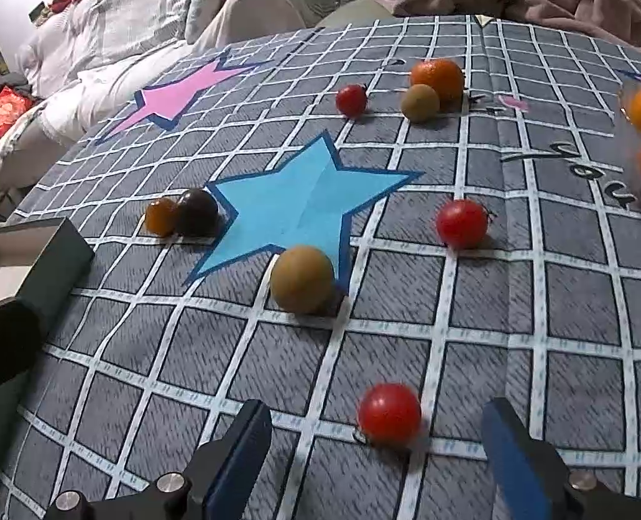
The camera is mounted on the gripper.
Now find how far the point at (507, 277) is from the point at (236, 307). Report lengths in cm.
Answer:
12 cm
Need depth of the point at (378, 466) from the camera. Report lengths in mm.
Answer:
110 mm
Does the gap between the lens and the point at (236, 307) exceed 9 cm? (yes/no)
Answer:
yes
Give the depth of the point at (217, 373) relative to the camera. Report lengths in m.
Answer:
0.15 m
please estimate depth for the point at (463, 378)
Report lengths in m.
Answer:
0.12 m
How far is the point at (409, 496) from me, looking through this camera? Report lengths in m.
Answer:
0.10 m
